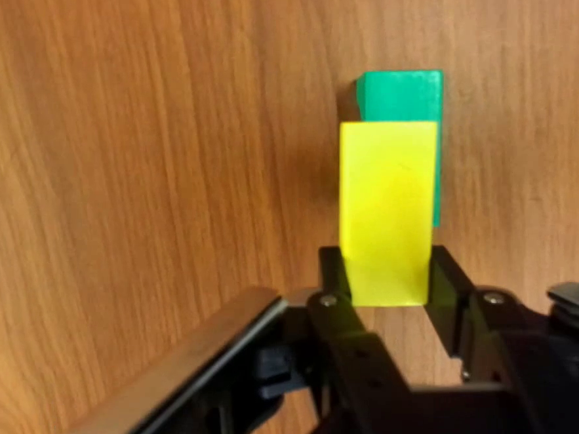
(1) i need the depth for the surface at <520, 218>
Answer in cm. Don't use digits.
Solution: twenty-two centimetres
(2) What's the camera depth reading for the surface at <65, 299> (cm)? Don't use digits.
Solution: twenty-three centimetres
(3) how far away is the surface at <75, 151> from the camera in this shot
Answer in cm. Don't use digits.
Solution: twenty-one centimetres
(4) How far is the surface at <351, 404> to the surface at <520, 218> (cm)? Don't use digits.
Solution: seventeen centimetres
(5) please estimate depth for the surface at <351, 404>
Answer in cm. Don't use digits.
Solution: eight centimetres
